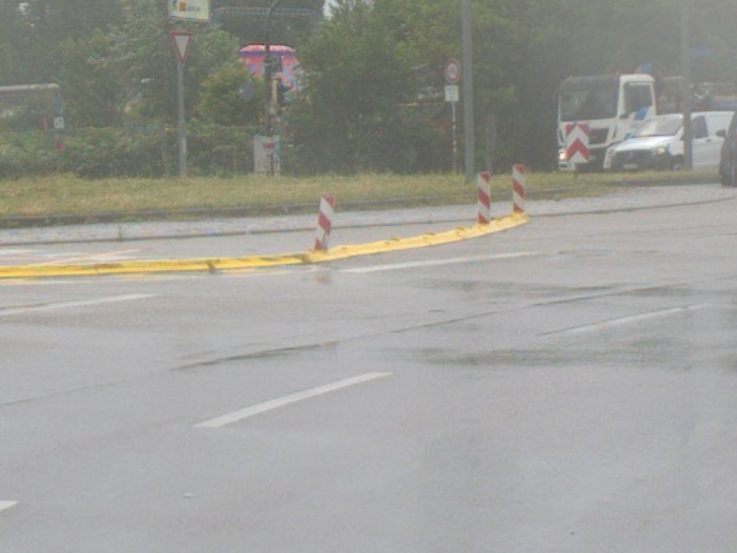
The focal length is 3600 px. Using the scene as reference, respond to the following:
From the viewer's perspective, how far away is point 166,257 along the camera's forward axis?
31096 mm

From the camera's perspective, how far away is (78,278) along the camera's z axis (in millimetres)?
28248

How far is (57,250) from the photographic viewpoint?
1267 inches

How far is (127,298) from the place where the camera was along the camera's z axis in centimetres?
2519
